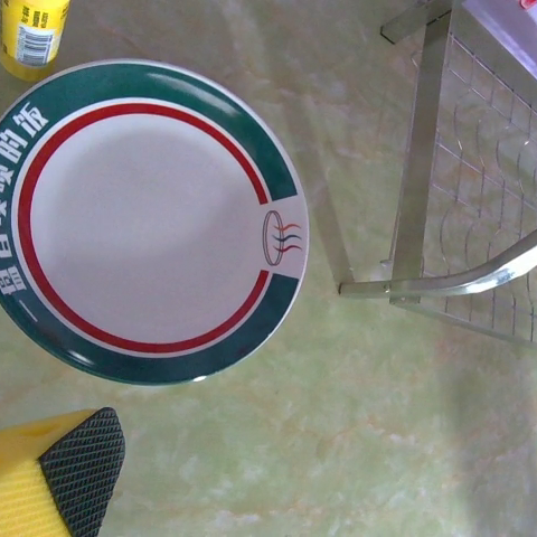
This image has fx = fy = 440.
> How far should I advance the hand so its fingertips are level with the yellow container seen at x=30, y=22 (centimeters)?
16 cm
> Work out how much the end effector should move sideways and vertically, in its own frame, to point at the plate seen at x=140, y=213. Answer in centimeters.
left 12 cm; down 3 cm
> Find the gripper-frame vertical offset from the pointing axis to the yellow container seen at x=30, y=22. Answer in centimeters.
up 7 cm
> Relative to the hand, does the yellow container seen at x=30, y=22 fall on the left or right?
left
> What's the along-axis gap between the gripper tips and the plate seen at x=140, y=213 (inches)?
7 in
